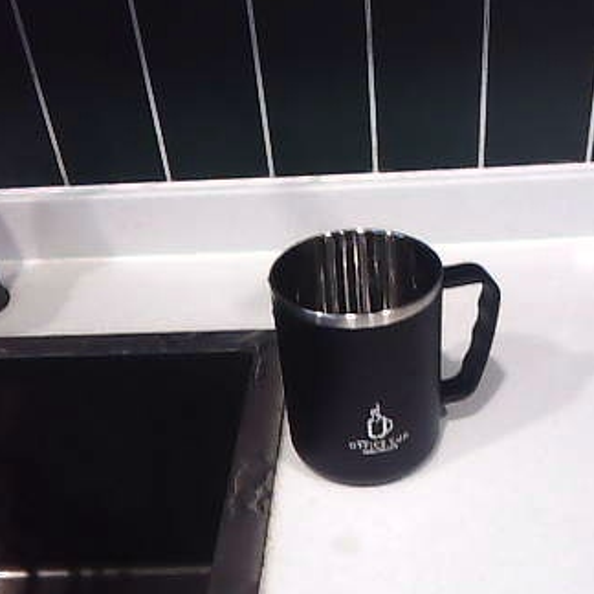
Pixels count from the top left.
- Starting at the black mug and applying the offset to the handle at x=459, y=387 twice, on which side of the handle do you land, left or right?
- Right
- If a printed copy of the photo were rotated by 180 degrees once, where would the handle be, right or left?
- Left
- If you slide a card upward over the picture from the bottom, which of the handle or the black mug disappears sooner?
- The handle
- If your eyes travel up the frame, which of the black mug or the handle is the final one they meet?
- The black mug
